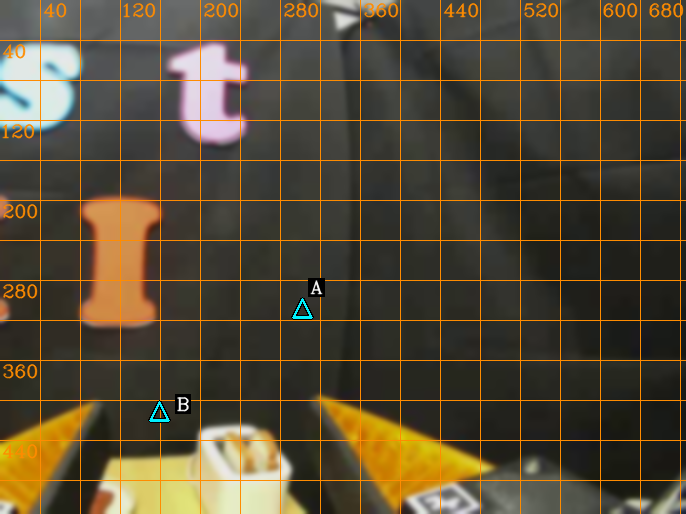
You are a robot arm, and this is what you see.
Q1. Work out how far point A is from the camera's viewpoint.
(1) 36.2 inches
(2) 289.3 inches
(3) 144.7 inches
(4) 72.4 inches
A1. 1

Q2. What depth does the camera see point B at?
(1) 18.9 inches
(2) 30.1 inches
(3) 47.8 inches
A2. 2

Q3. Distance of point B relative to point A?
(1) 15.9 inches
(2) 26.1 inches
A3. 1

